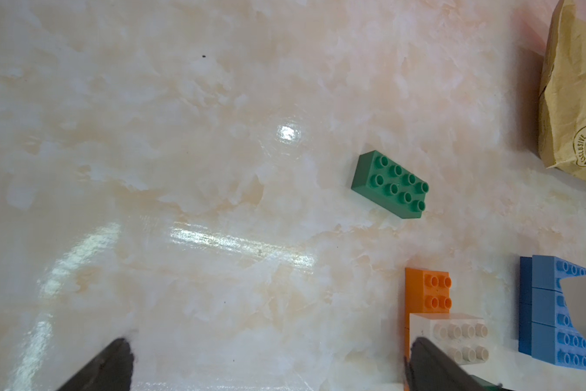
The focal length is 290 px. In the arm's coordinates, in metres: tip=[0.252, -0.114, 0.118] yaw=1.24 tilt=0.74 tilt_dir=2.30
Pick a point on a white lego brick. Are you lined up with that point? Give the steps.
White lego brick: pixel (456, 331)
Going straight down, the gripper lands at: (207, 293)
Gap right in the image ≈ 0.180 m
Gap up in the image ≈ -0.032 m
Image right, in the arm's axes = (cos(yaw), sin(yaw)) = (cos(1.24), sin(1.24)) = (0.325, 0.946)
Image up, in the arm's axes = (-sin(yaw), cos(yaw)) = (-0.946, 0.325)
Move = gap right × image right + gap up × image up = 0.180 × (0.325, 0.946) + (-0.032) × (-0.946, 0.325) = (0.089, 0.160) m
Target = tip + move = (0.252, -0.114) + (0.089, 0.160) = (0.341, 0.046) m
Distance to move = √(0.089² + 0.160²) = 0.183 m
Lined up (within 0.02 m)? 0.183 ≥ 0.02, so no
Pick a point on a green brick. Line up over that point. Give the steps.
Green brick: pixel (386, 183)
Going straight down, the gripper lands at: (207, 293)
Gap right in the image ≈ 0.142 m
Gap up in the image ≈ 0.075 m
Image right, in the arm's axes = (cos(yaw), sin(yaw)) = (cos(1.24), sin(1.24)) = (0.325, 0.946)
Image up, in the arm's axes = (-sin(yaw), cos(yaw)) = (-0.946, 0.325)
Move = gap right × image right + gap up × image up = 0.142 × (0.325, 0.946) + 0.075 × (-0.946, 0.325) = (-0.025, 0.159) m
Target = tip + move = (0.252, -0.114) + (-0.025, 0.159) = (0.227, 0.045) m
Distance to move = √((-0.025)² + 0.159²) = 0.161 m
Lined up already (within 0.02 m)? 0.161 ≥ 0.02, so no
